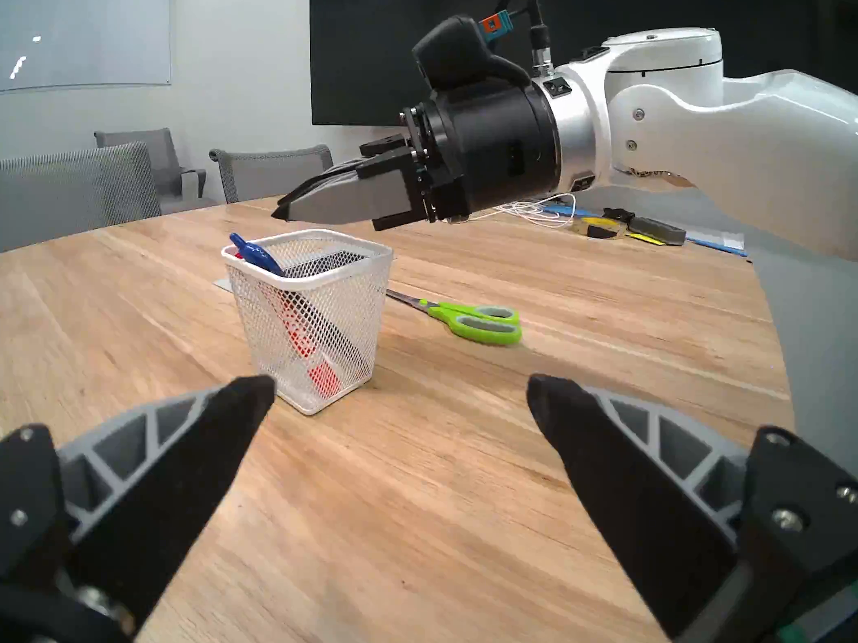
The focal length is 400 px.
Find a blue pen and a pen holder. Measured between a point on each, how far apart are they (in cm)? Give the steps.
Blue pen: pixel (257, 255), depth ≈ 24.7 cm
Pen holder: pixel (311, 322), depth ≈ 24.5 cm
Difference across the image ≈ 5.5 cm
Depth difference = 24.7 - 24.5 = 0.2 cm
Distance = √(difference across the image² + depth difference²) = √(5.5² + 0.2²) = 5.5 cm
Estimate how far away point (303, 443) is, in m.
0.254
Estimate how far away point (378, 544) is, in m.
0.189
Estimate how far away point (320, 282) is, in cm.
23.4
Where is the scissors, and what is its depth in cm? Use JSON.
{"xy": [485, 325], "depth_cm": 39.6}
